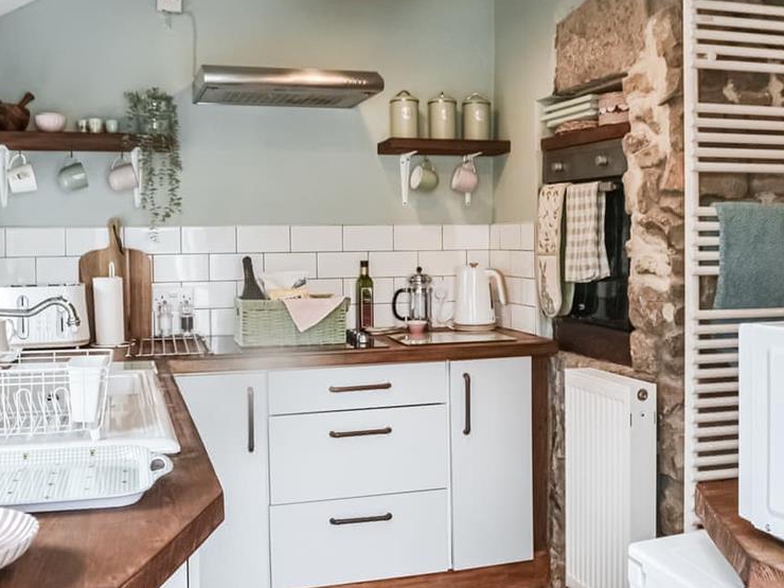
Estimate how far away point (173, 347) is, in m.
3.83
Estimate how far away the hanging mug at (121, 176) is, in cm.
399.4
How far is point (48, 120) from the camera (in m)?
3.83
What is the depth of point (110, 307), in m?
3.88
